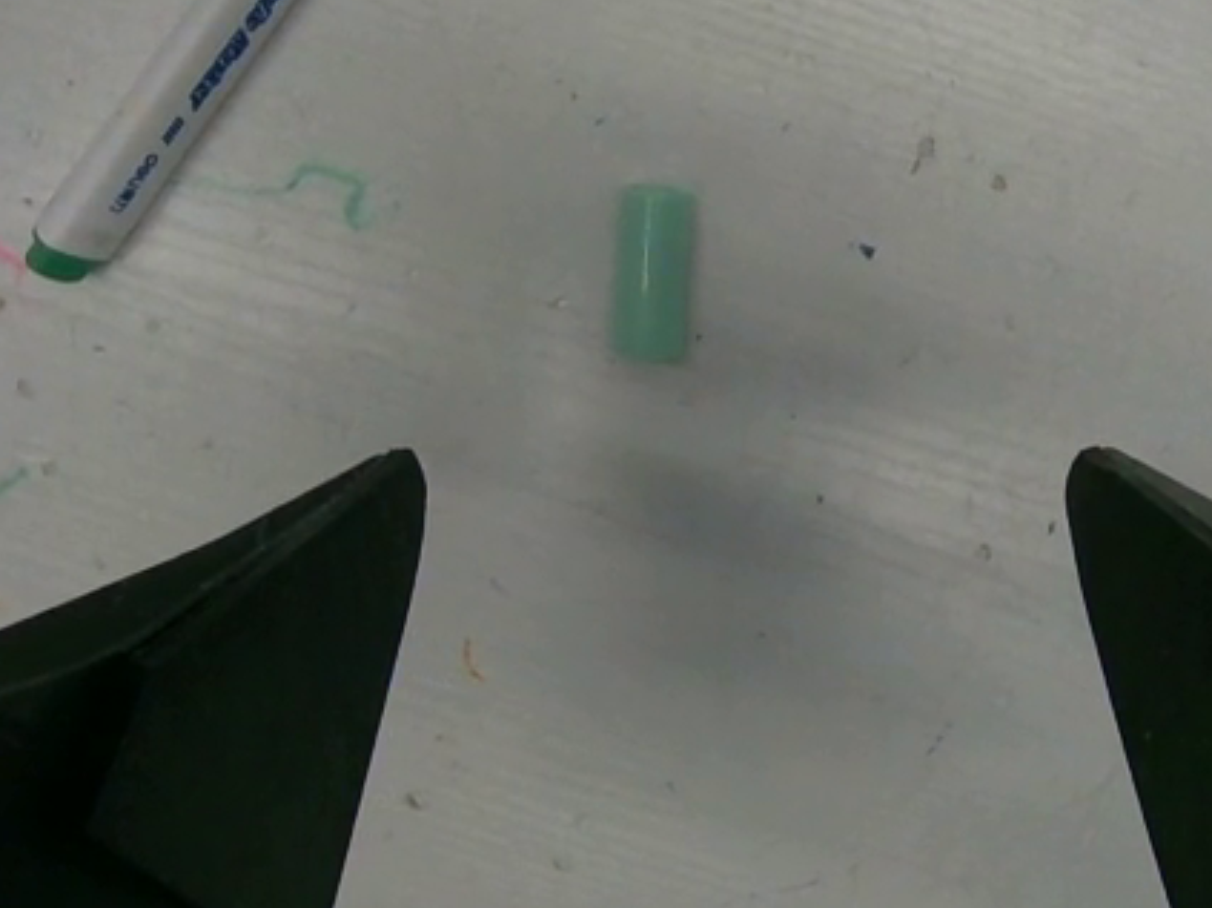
[request] Planning a pinch grasp on the green cap @ (657, 216): how wide is it?
[reply] 1.4 cm
[request] What's the biggest dimension of the green cap @ (657, 216)?
[reply] 3.3 cm
[request] Please tell me the depth of the green cap @ (657, 216) as seen from the camera.
[reply] 20.3 cm
